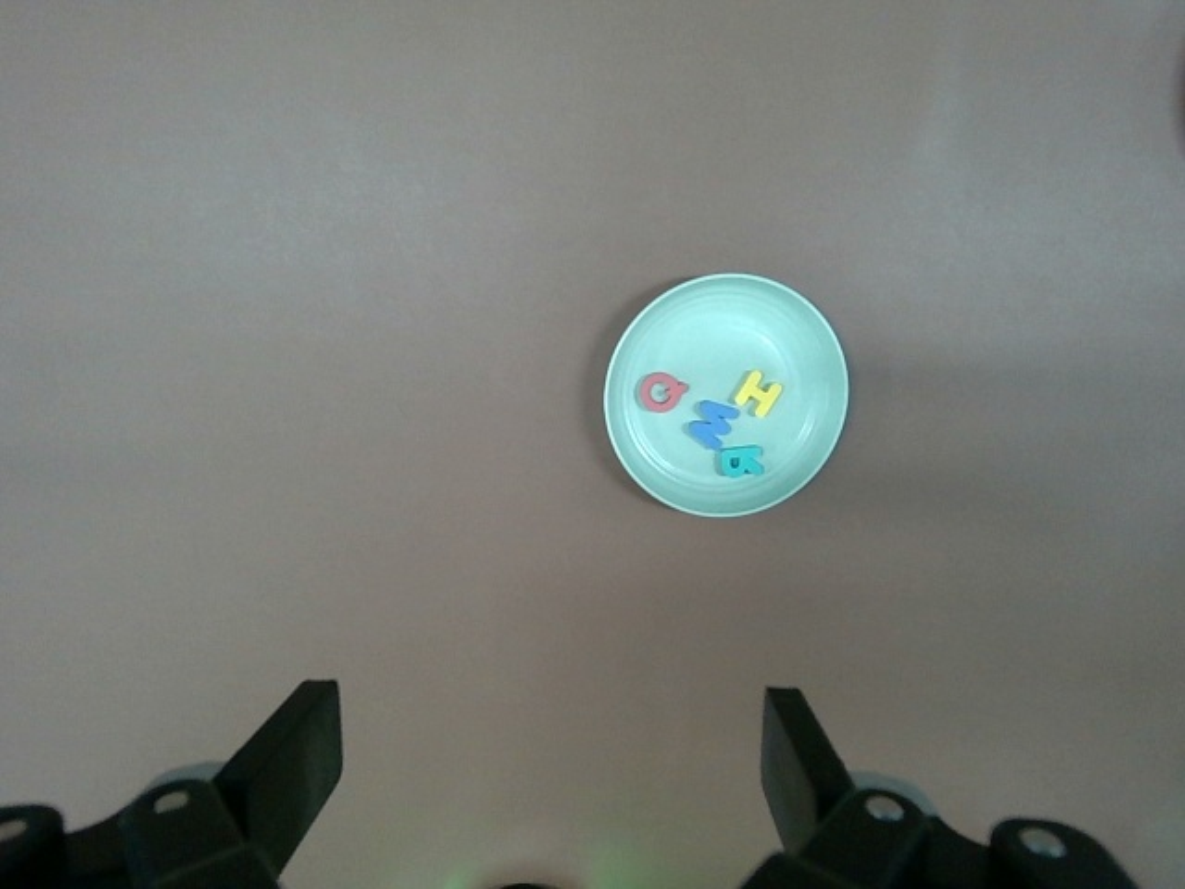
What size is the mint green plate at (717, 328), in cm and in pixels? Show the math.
Actual span ≈ 19.9 cm
Opposite edges: (604, 395), (847, 395)
Span in the image = 847 - 604 = 243 px
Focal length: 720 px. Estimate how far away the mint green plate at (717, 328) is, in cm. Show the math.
Distance from the camera = focal length * actual span / span in the image = 720 * 19.9 / 243 = 59.0 cm
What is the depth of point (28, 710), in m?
0.643
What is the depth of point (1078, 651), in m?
0.679
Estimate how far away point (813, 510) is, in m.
0.633
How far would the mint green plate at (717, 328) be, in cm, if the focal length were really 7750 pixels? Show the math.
Distance from the camera = focal length * actual span / span in the image = 7750 * 19.9 / 243 = 634.7 cm
